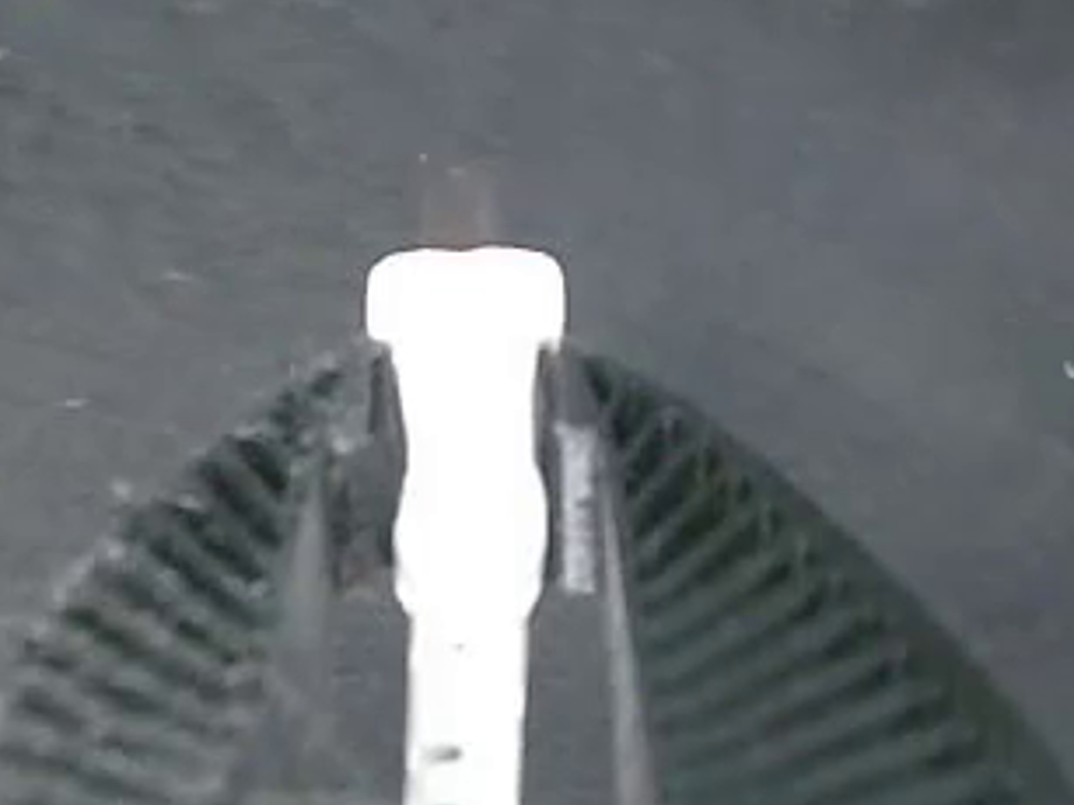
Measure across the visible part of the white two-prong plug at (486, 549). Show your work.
Real size ≈ 1.2 cm
Opposite edges: (393, 549), (550, 549)
Size in the image = 550 - 393 = 157 px
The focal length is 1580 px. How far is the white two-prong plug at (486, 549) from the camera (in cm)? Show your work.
Depth = focal length · real size / size in the image = 1580 · 1.2 / 157 = 12.1 cm
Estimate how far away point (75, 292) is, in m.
0.216
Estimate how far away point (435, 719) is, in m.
0.118
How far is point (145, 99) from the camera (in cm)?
20.3
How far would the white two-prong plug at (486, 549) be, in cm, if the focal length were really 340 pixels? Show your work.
Depth = focal length · real size / size in the image = 340 · 1.2 / 157 = 2.6 cm
